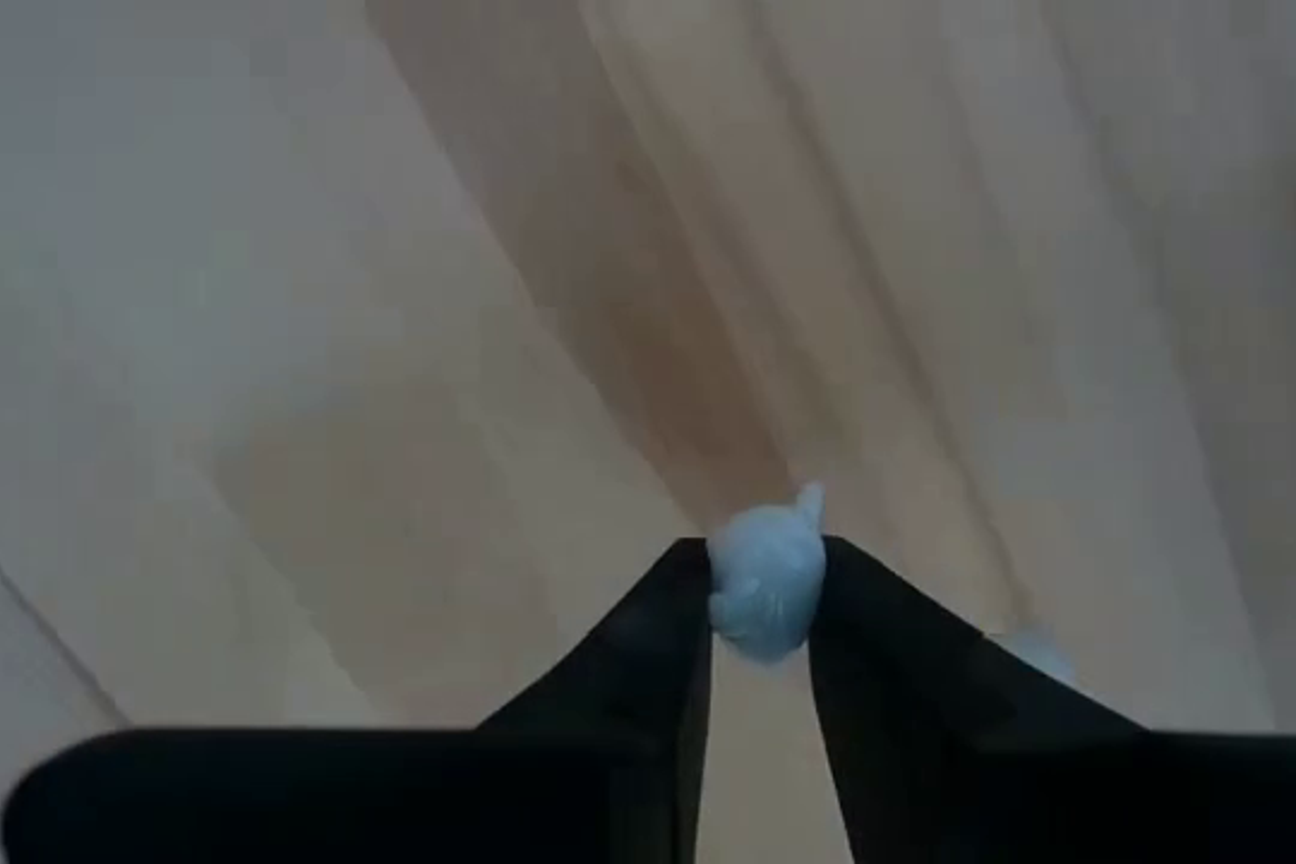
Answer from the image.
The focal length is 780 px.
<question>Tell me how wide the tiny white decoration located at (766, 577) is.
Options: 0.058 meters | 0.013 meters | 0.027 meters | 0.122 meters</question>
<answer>0.013 meters</answer>
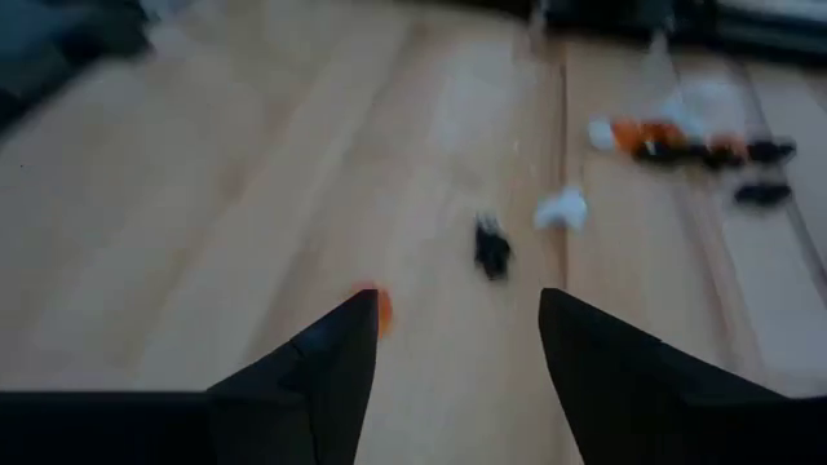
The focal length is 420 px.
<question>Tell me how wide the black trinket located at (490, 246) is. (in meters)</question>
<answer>0.018 meters.</answer>
